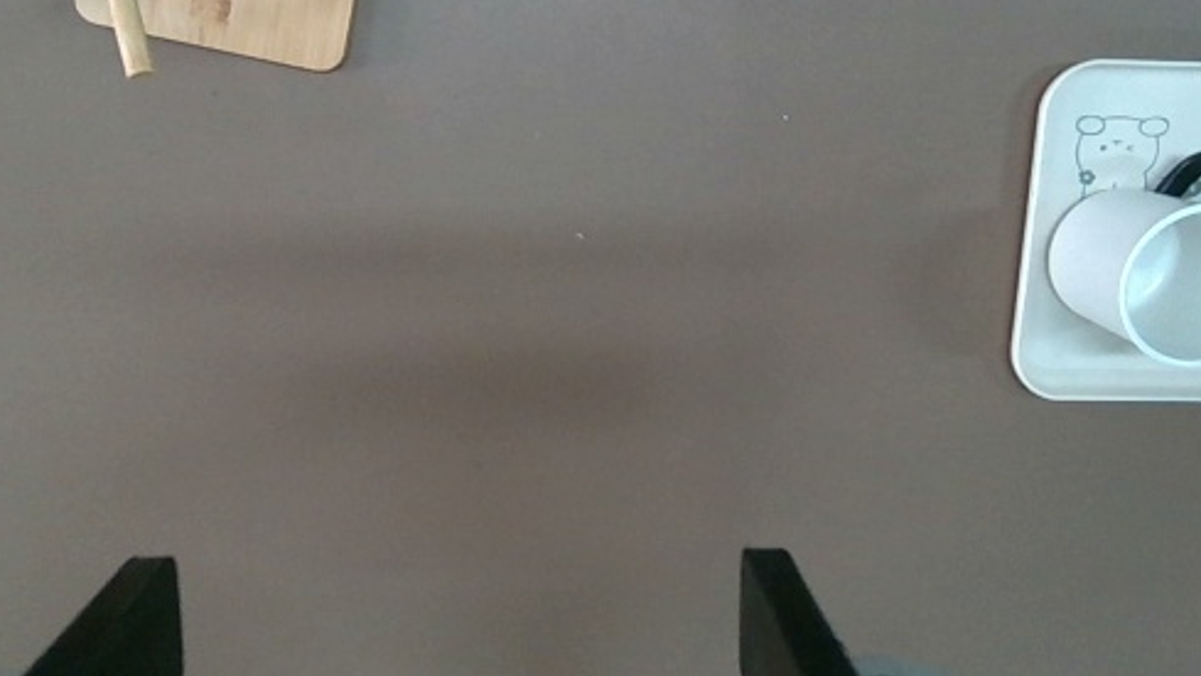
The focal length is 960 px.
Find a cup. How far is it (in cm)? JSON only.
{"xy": [1175, 276], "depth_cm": 61.0}
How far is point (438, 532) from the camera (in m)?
0.63
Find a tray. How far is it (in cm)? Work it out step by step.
Position in the image: (1116, 119)
Edges: (1157, 398), (1162, 61)
Size in the image = sqrt((1162 - 1157)**2 + (398 - 61)**2) = 337 px
Actual size ~ 22.0 cm
Depth = focal length * actual size / size in the image = 960 * 22.0 / 337 = 62.7 cm
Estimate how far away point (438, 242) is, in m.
0.59
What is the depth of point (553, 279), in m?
0.60
